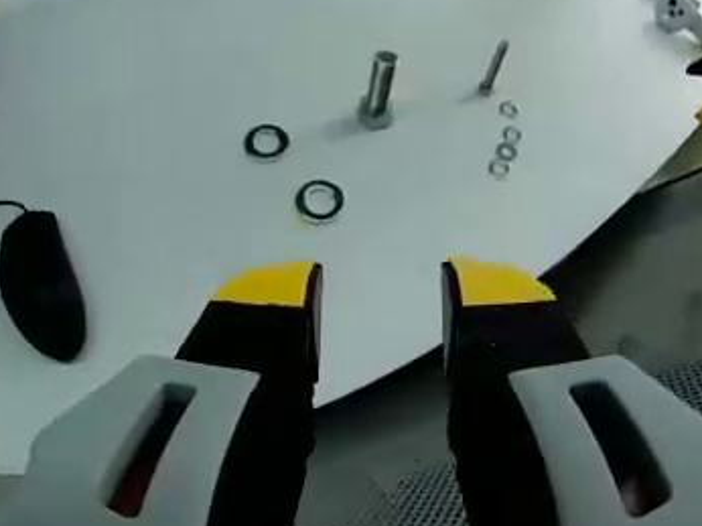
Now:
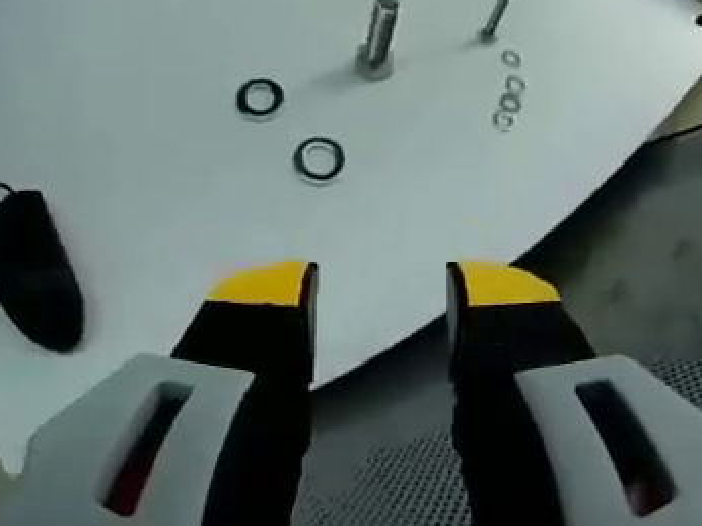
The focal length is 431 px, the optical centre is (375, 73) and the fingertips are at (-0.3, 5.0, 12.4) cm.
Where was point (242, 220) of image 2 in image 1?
[244, 252]
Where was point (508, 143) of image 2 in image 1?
[504, 189]
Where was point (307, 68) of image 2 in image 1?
[311, 115]
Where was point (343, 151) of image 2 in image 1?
[343, 194]
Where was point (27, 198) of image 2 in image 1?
[40, 217]
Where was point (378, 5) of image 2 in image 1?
[377, 58]
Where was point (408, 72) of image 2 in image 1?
[408, 122]
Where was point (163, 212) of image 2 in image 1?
[169, 239]
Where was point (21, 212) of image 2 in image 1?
[33, 229]
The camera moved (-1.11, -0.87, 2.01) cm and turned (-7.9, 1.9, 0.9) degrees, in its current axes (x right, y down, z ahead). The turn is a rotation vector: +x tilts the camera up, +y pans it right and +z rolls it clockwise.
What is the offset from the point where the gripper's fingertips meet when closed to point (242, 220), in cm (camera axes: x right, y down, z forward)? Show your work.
Match in image 1: (244, 252)
Lens distortion: too large to triangulate
Depth by eye ≈ 25.6 cm
Right of the camera ≈ -8.6 cm
Down from the camera ≈ 9.4 cm
From the fingertips = (right, down, depth) - fingertips = (-8.6, 9.4, 25.6) - (-0.3, 5.0, 12.4) = (-8.3, 4.4, 13.2) cm
Between the fingers? no
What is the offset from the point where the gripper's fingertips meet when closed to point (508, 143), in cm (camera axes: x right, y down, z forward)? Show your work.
Match in image 1: (504, 189)
Lens distortion: small
With the camera's turn undone = (504, 189) rotated by (7.9, -1.9, -0.9) degrees = (487, 125)
Parallax in x = 487 - 508 = -21 px
Pixels from centre = 487 - 375 = 112 px
Depth = (focal length * move right - pixels from centre * move ahead) / parallax = (431 * (-1.11) - 112 * 2.01) / (-21) = (-478.41 - 225.12) / (-21) = -703.53 / (-21) = 33.5 cm
Right of the camera ≈ 10.8 cm
Down from the camera ≈ 5.7 cm
From the fingertips = (right, down, depth) - fingertips = (10.8, 5.7, 33.5) - (-0.3, 5.0, 12.4) = (11.1, 0.7, 21.1) cm
Between the fingers? no
